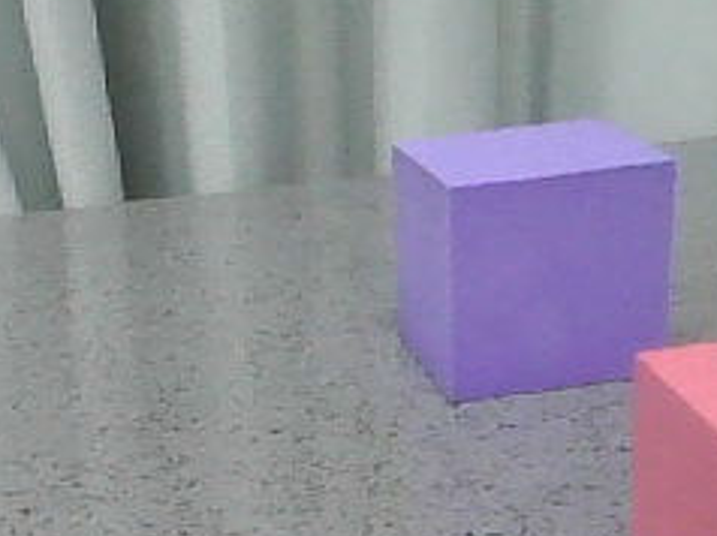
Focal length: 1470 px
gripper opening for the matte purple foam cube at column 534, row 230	78 mm
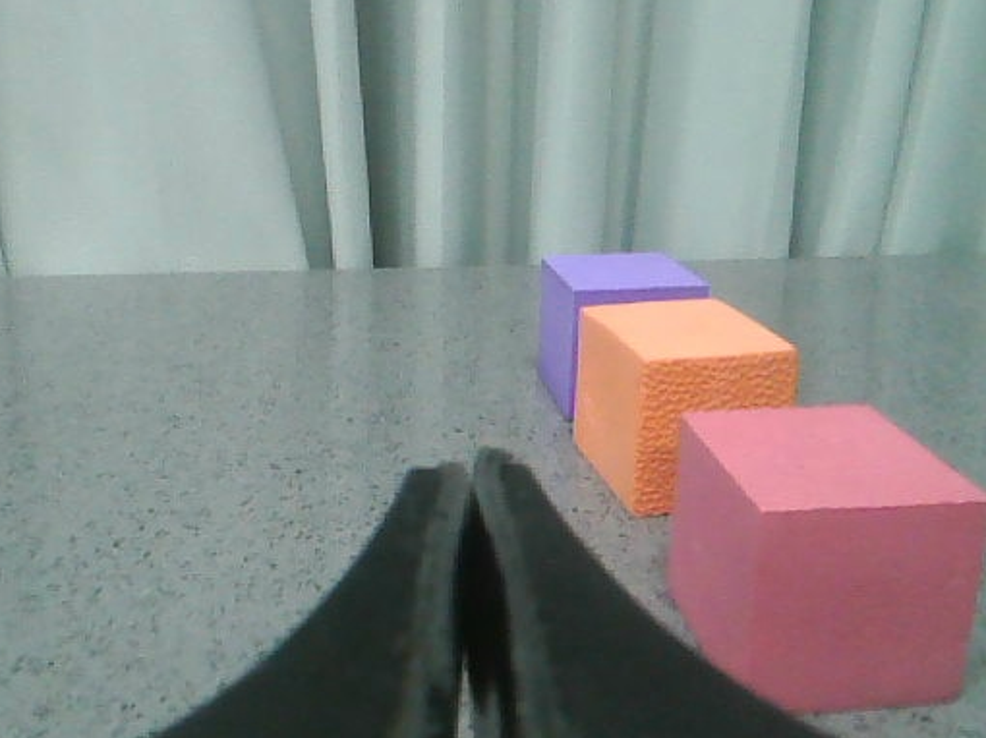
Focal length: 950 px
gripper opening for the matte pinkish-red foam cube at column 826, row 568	82 mm
